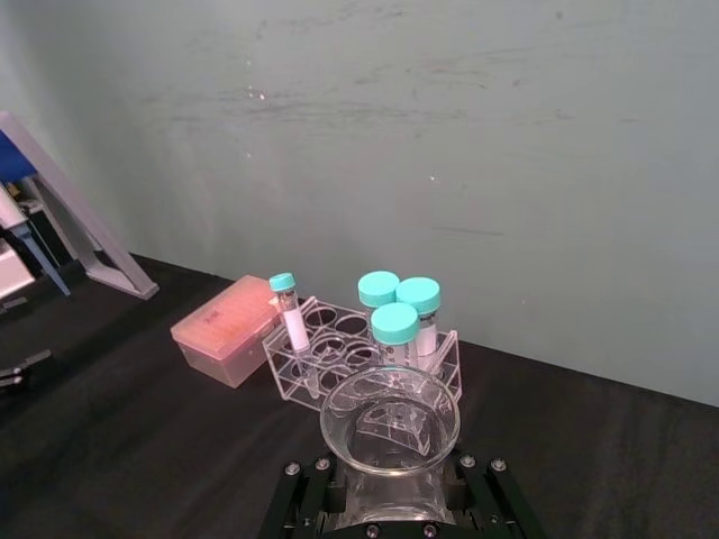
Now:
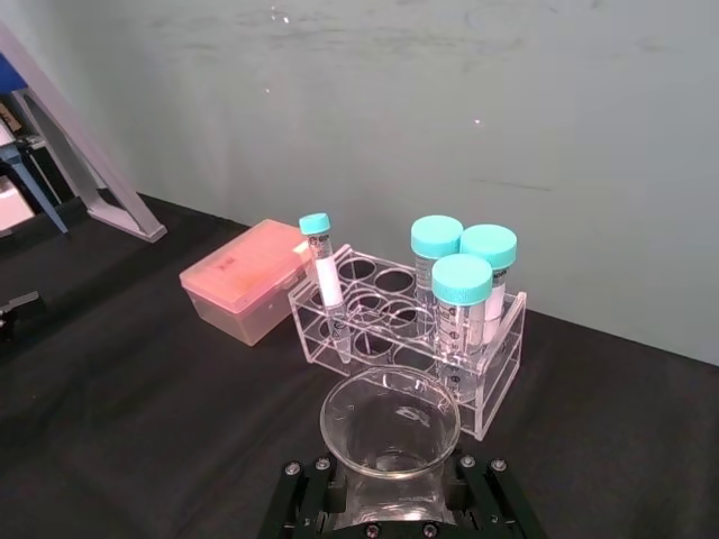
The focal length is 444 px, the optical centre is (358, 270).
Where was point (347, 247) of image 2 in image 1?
[313, 298]
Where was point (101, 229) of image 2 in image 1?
[99, 289]
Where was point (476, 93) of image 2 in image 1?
[429, 155]
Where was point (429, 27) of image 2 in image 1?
[384, 101]
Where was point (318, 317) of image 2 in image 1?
[289, 360]
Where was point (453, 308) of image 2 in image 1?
[389, 347]
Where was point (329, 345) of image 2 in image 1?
[301, 384]
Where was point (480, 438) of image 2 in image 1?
[426, 455]
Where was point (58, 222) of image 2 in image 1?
[62, 286]
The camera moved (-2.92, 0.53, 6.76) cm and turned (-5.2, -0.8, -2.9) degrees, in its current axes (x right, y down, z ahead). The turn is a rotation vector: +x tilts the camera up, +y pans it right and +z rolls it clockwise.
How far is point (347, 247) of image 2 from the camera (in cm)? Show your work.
Same point in image 1: (313, 298)
Lens distortion: small
With the camera's turn undone = (313, 298) rotated by (5.2, 0.8, 2.9) degrees = (319, 256)
Parallax in x = 319 - 347 = -28 px
Pixels from centre = 319 - 358 = -39 px
Depth = (focal length * move right - pixels from centre * move ahead) / parallax = (444 * (-2.92) - (-39) * 6.76) / (-28) = (-1296.48 - (-263.64)) / (-28) = -1032.84 / (-28) = 36.9 cm
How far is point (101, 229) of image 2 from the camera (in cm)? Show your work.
Same point in image 1: (99, 289)
Lens distortion: small
With the camera's turn undone = (99, 289) rotated by (5.2, 0.8, 2.9) degrees = (107, 236)
Parallax in y = 236 - 229 = 7 px, too small to triangulate
Estimated depth ≈ 61.5 cm
